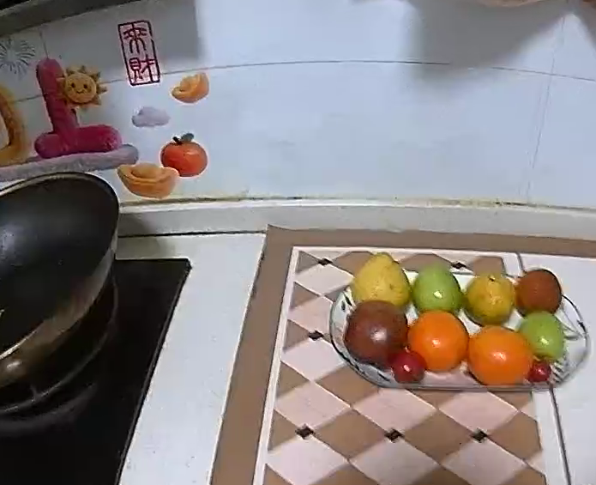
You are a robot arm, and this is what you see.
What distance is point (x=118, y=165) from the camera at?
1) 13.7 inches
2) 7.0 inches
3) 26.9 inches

3) 26.9 inches

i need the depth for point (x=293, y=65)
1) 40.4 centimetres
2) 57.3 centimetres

2) 57.3 centimetres

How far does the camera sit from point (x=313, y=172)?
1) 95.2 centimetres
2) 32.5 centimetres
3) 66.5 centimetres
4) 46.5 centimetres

3) 66.5 centimetres

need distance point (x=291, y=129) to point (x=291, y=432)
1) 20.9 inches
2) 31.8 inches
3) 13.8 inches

3) 13.8 inches

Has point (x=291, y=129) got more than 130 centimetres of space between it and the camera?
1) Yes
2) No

2) No

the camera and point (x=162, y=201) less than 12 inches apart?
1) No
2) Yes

1) No

